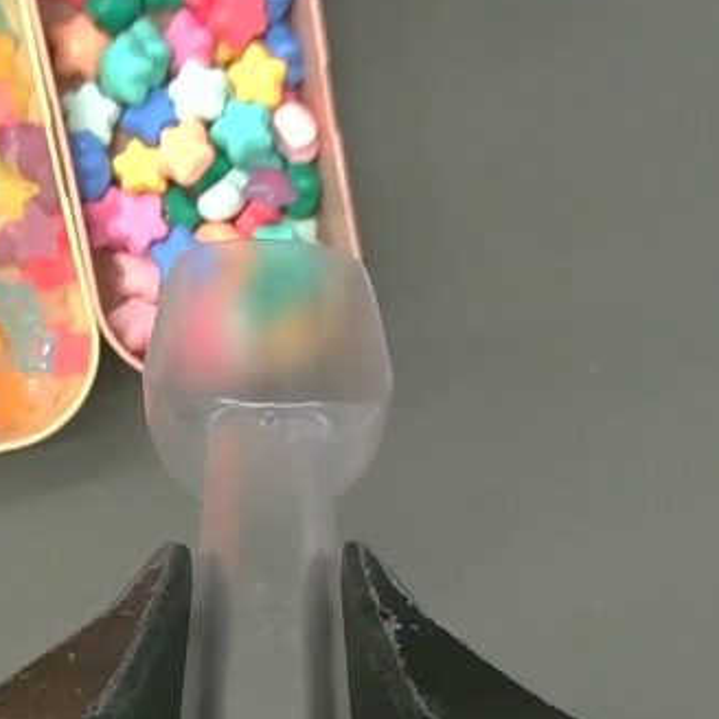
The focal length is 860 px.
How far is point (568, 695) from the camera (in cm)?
42.5
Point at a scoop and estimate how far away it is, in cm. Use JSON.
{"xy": [270, 382], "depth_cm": 17.4}
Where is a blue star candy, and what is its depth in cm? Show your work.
Position in the image: (147, 119)
Endpoints: (133, 134), (170, 97)
Span in the image = √((170 − 133)² + (134 − 97)²) = 52 px
Real span ≈ 2.0 cm
Distance = focal length × real span ÷ span in the image = 860 × 2.0 ÷ 52 = 33.1 cm
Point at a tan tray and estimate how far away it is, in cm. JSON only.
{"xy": [332, 222], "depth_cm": 33.7}
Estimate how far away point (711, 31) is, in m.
0.394
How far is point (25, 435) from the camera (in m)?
0.312
